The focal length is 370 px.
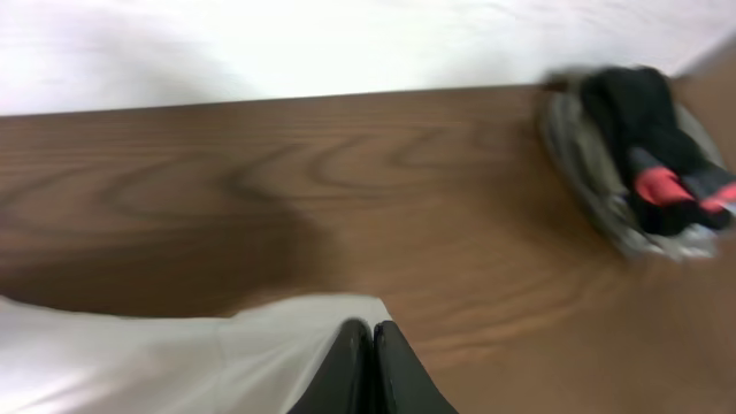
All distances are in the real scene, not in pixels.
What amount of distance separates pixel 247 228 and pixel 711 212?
56.9cm

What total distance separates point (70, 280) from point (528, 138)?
0.58 meters

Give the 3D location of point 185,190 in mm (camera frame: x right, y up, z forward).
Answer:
(-189, 17, 380)

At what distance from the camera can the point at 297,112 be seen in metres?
0.46

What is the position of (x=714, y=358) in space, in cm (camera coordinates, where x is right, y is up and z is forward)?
(46.8, -20.5, 50.4)

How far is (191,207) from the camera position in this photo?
37.5 centimetres

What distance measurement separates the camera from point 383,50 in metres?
0.44

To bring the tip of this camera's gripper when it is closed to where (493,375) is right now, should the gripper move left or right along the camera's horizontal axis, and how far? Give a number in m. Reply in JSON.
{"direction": "right", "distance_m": 0.134}

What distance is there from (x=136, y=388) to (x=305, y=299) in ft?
0.52

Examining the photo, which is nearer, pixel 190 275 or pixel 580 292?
pixel 190 275

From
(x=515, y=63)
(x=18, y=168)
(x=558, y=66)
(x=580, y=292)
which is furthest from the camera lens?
(x=558, y=66)

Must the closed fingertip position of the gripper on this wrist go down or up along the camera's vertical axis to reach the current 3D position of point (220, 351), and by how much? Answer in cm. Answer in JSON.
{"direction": "down", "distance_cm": 9.7}

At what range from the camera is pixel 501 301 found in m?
0.44

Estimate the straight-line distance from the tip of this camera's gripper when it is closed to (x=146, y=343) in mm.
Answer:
307

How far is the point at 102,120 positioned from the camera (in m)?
0.38

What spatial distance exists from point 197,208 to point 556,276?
0.43 m

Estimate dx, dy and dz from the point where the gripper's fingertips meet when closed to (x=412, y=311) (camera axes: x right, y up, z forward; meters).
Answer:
(0.046, -0.078, 0.307)

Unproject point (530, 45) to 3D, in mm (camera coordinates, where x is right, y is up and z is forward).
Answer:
(223, 226, 517)

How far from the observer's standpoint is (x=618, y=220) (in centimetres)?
50.1

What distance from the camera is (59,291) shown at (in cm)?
31.4

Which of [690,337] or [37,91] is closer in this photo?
[37,91]

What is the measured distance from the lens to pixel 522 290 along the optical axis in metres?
0.46

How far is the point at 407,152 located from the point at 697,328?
0.47 m

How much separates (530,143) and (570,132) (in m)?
0.06

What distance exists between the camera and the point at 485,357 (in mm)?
406

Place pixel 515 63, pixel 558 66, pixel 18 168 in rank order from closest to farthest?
pixel 18 168 → pixel 515 63 → pixel 558 66

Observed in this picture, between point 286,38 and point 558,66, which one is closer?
point 286,38
